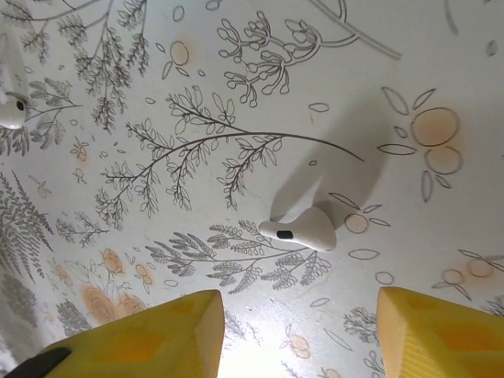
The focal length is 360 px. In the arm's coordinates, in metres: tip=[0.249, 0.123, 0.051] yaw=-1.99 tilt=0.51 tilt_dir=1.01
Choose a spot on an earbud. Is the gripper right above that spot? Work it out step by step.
Earbud: pixel (303, 227)
Spot straight below the gripper: (354, 234)
Error right in the image ≈ -0.013 m
Error up in the image ≈ 0.005 m
Image right, in the arm's axes = (cos(yaw), sin(yaw)) = (cos(-1.99), sin(-1.99)) = (-0.407, -0.913)
Image up, in the arm's axes = (-sin(yaw), cos(yaw)) = (0.913, -0.407)
Move = error right × image right + error up × image up = -0.013 × (-0.407, -0.913) + 0.005 × (0.913, -0.407) = (0.010, 0.010) m
New position = tip + move = (0.249, 0.123) + (0.010, 0.010) = (0.259, 0.133) m
Distance to move = √(0.010² + 0.010²) = 0.014 m
Lined up (within 0.02 m)? 0.014 < 0.02, so yes
